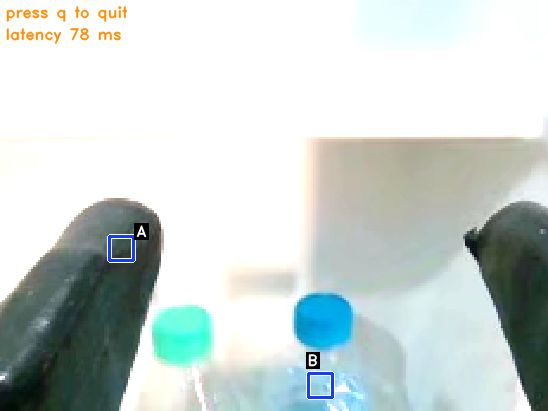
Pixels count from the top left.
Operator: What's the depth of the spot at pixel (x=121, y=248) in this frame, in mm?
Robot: 79 mm.
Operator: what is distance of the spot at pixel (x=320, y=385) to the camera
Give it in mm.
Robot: 250 mm.
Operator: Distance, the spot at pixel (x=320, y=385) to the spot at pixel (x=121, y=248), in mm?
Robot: 195 mm.
